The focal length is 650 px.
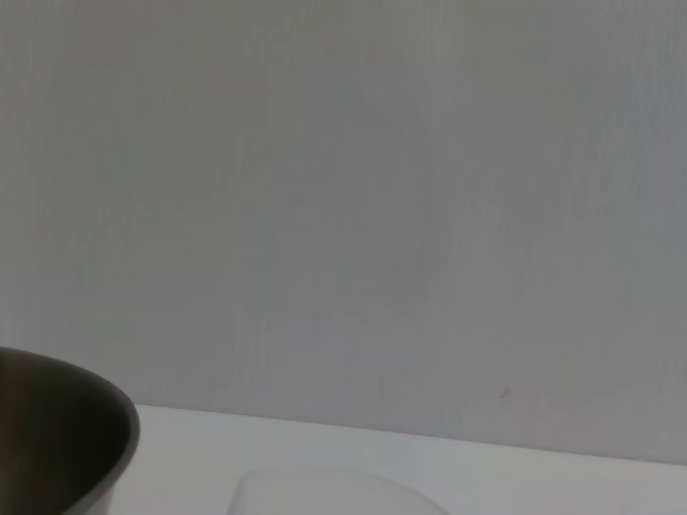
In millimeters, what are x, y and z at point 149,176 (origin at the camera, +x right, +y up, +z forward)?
(-135, 55, 438)

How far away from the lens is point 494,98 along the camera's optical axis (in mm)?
413

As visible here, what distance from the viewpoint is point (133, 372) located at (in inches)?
18.43

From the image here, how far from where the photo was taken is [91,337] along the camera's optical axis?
1.525 feet

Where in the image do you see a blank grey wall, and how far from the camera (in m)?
[344,193], 0.431 m

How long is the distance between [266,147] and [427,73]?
0.114m

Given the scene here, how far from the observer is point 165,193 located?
439 mm

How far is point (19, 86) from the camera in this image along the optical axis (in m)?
0.429

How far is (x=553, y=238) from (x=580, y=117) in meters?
0.078

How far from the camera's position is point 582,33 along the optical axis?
403 mm

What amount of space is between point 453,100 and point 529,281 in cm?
13.0

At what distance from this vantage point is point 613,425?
0.450m

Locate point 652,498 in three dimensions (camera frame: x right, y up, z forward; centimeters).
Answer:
(18.9, -15.0, 41.1)

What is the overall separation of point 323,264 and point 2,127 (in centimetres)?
23.1

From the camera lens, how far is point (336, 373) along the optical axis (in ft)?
1.499
